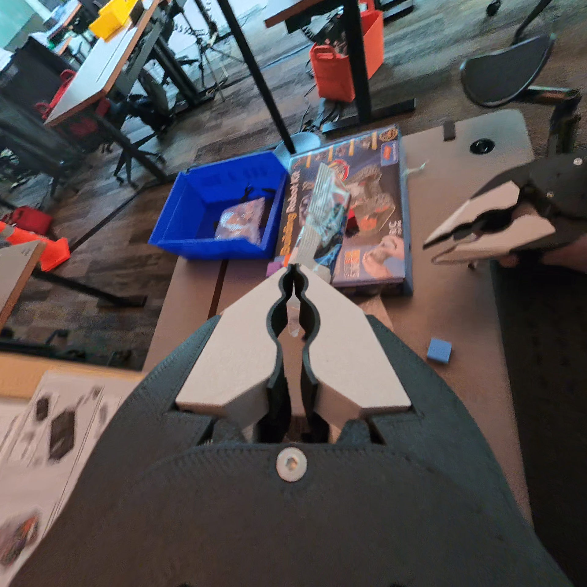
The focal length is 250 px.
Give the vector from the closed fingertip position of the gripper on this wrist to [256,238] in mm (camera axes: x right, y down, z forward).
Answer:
(-81, -104, 384)

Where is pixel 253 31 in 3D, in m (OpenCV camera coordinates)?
(-0.452, -2.950, 2.768)

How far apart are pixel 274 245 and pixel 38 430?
0.426 metres

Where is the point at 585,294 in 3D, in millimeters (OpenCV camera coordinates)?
(353, 1, 297)

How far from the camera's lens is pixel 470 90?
0.387 meters

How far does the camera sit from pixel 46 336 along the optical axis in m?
2.202

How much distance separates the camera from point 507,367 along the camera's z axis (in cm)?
31.1

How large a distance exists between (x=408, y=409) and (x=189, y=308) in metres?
0.590

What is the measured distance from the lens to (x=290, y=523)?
0.137 feet

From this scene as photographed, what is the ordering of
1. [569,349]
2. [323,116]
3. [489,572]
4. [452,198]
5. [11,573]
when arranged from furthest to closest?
[323,116] > [452,198] > [569,349] > [11,573] > [489,572]

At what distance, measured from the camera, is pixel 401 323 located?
1.268ft

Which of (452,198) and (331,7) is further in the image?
(331,7)

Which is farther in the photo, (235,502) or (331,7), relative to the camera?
(331,7)

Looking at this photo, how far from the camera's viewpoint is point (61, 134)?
208.4cm

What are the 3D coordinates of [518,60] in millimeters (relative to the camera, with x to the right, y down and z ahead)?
(344, -357, 377)

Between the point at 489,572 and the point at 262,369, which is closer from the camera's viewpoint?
the point at 489,572

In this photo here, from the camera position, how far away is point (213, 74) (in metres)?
2.635

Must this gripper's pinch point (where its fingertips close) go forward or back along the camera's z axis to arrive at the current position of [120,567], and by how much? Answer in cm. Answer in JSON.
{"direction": "back", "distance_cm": 11.4}

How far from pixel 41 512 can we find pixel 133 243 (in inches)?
92.66

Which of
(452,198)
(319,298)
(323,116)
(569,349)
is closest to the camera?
(319,298)

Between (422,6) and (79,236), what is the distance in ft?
12.011

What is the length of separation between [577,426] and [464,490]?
0.356 meters

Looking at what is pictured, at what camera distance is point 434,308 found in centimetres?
37.5

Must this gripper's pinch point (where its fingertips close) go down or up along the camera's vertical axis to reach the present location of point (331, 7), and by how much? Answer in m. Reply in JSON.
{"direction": "up", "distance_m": 1.241}

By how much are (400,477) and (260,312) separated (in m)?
0.066

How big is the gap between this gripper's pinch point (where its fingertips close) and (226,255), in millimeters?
443

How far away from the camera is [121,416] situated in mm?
62
